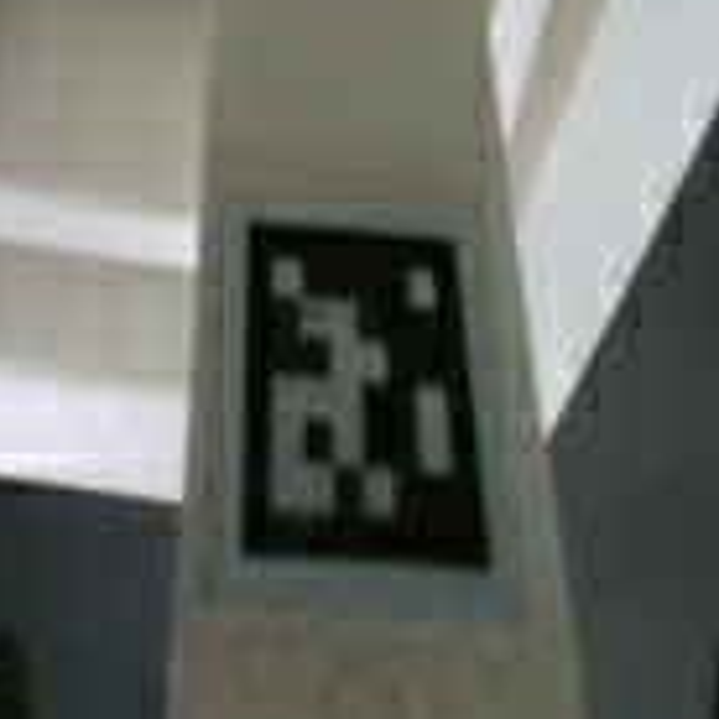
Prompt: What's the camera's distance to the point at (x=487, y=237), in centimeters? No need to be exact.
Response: 8 cm

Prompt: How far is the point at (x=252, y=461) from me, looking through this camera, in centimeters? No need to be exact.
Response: 7 cm

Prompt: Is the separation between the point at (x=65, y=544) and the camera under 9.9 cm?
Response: nope

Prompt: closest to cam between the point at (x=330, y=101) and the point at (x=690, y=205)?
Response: the point at (x=330, y=101)

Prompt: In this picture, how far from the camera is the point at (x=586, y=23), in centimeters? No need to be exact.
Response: 11 cm

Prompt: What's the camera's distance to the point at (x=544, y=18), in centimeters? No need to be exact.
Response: 11 cm

